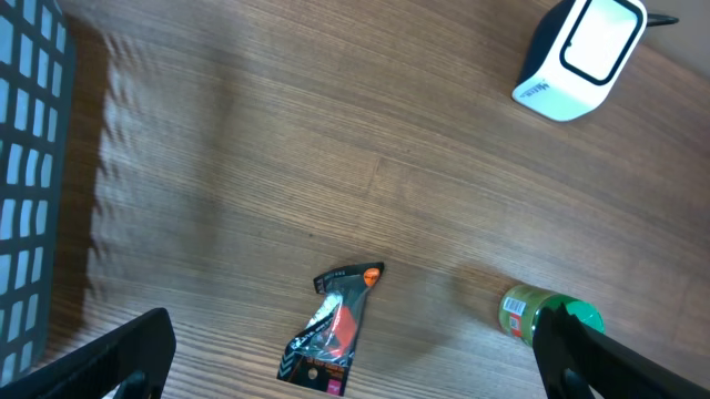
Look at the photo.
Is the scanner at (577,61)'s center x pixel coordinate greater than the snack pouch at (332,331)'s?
yes
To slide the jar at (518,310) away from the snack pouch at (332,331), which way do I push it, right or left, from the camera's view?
right
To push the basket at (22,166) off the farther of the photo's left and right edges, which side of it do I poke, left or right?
left
